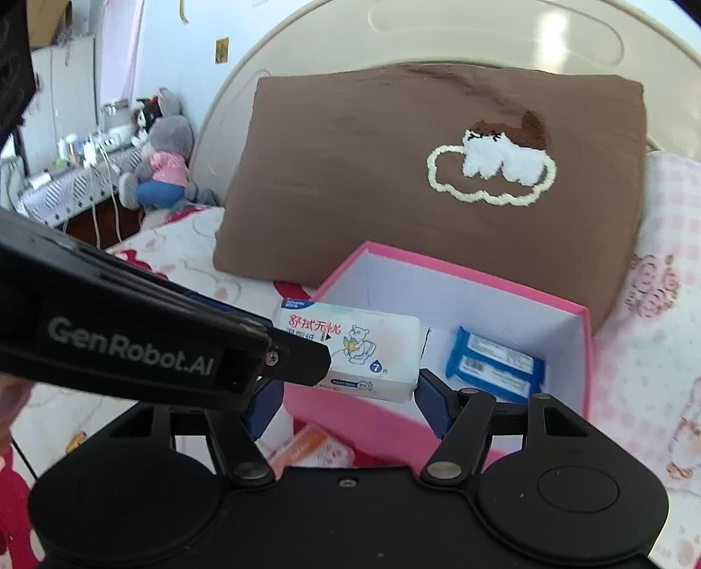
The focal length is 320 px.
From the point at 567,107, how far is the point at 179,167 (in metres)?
1.06

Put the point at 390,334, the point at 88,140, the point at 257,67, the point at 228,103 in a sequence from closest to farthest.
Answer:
1. the point at 390,334
2. the point at 257,67
3. the point at 228,103
4. the point at 88,140

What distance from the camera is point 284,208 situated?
17.93 inches

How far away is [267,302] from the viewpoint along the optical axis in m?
0.48

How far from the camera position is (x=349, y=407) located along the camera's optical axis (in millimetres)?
246

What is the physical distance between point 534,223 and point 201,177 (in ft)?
3.15

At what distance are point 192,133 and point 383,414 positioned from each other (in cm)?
109.7

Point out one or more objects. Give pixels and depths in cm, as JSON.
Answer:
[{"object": "plush toy", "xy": [164, 162], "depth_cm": 87.2}, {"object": "orange-and-white pack", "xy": [311, 450], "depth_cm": 28.0}]

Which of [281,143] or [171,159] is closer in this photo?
[281,143]

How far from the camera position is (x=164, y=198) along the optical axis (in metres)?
0.89

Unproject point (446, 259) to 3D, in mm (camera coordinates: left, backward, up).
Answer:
(-114, -361, 49)

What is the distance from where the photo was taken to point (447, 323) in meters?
0.41

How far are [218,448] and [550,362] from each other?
1.331ft

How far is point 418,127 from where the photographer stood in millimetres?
356

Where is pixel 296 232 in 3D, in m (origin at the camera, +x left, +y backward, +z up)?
(0.071, -0.455, 0.099)

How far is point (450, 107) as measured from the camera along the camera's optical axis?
33.5 centimetres

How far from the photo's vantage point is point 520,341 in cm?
36.2

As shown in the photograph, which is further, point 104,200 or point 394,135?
point 104,200
